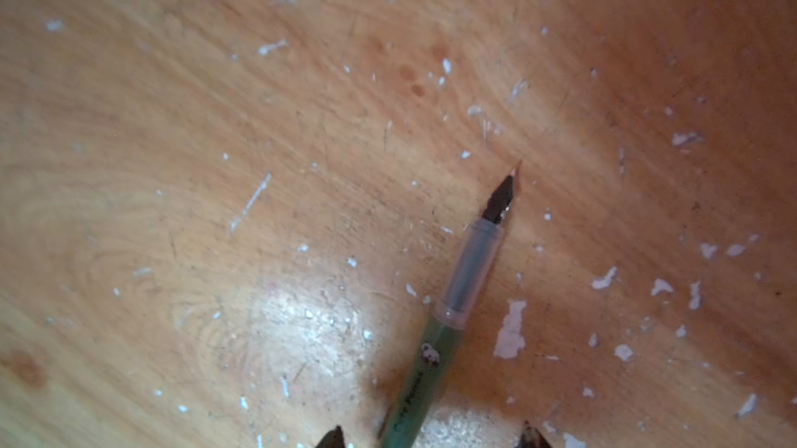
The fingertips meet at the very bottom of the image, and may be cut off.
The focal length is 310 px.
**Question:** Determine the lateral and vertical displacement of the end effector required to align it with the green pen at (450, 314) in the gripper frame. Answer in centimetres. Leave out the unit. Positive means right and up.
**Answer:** 0.6, 3.4

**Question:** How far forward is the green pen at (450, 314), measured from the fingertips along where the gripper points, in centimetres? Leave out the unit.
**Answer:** 1.5

